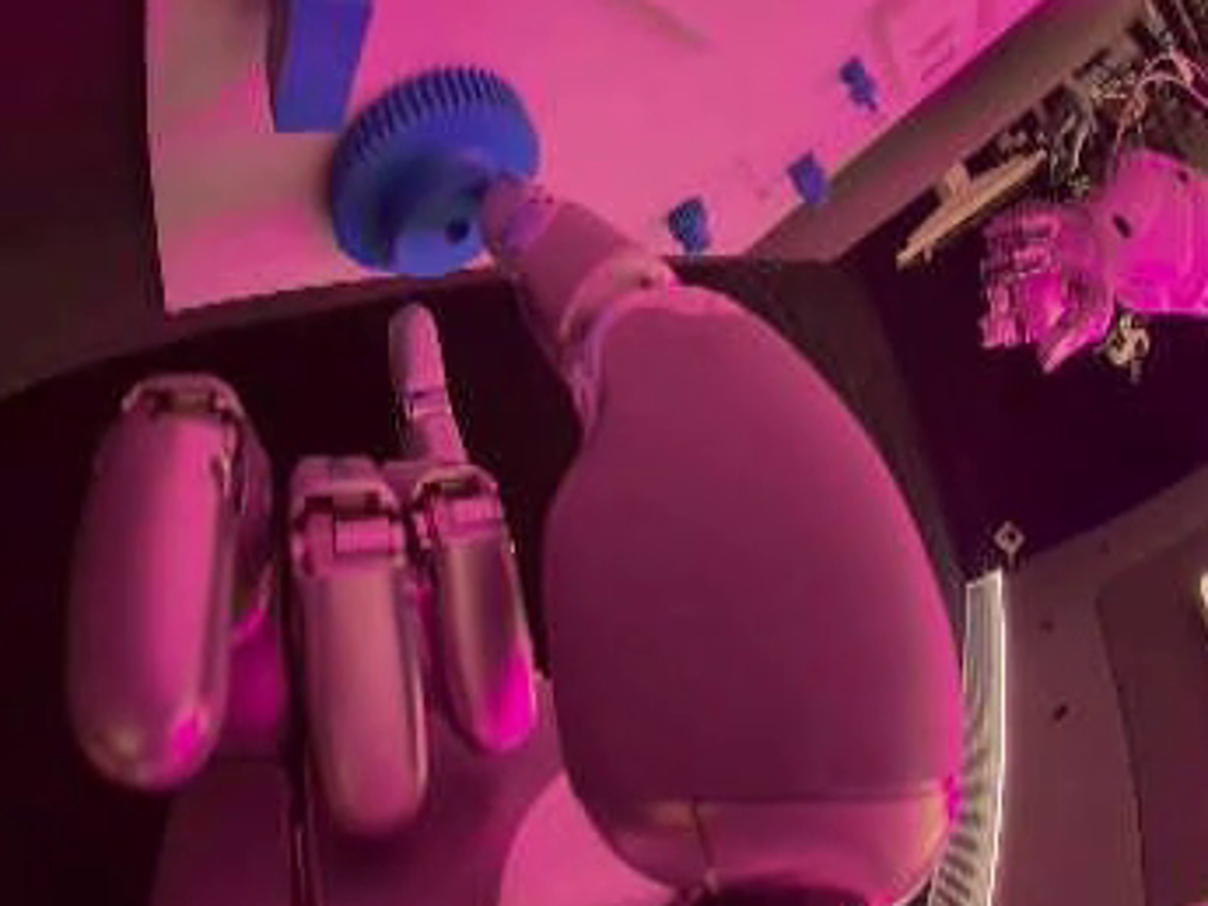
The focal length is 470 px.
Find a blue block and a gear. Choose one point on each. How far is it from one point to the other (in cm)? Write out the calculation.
Blue block: at (316, 8), depth: about 5.3 cm
Gear: at (435, 169), depth: about 10.7 cm
Gap across the image: about 0.6 cm
Depth gap = 10.7 - 5.3 = 5.4 cm
Total distance = sqrt(gap across the image^2 + depth gap^2) = sqrt(0.6^2 + 5.4^2) = 5.4 cm
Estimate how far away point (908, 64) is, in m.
0.17
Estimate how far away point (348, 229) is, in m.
0.11
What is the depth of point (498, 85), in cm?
10.8
